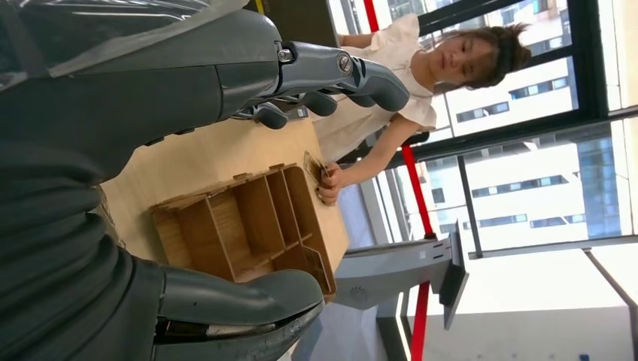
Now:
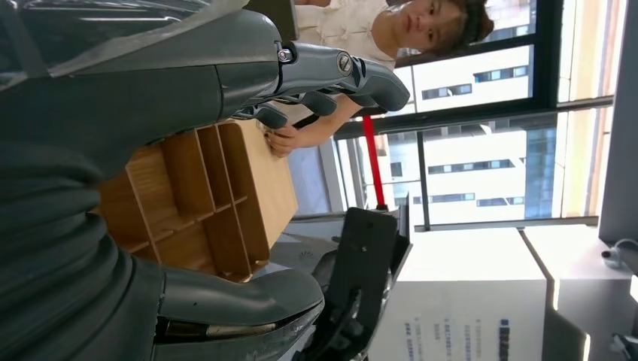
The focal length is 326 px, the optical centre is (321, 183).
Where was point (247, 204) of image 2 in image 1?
[312, 241]
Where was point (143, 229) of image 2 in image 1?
[227, 268]
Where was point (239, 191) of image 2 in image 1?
[304, 229]
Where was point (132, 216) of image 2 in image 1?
[217, 258]
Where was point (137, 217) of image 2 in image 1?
[222, 259]
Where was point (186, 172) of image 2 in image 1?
[258, 215]
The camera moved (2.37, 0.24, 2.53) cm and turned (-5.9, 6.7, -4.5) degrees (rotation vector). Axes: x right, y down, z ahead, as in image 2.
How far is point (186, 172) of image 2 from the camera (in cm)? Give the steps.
Match in image 1: (258, 215)
Lens distortion: small
With the camera's turn undone = (258, 215) rotated by (5.9, -6.7, 4.5) degrees = (217, 175)
Shift in x = 217 − 186 = 31 px
Pixels from centre = 217 − 321 = -104 px
Depth = (focal length × move right − pixels from centre × move ahead) ÷ shift = (326 × 2.37 − (-104) × 2.53) ÷ 31 = (772.62 − (-263.12)) ÷ 31 = 1035.74 ÷ 31 = 33.4 cm
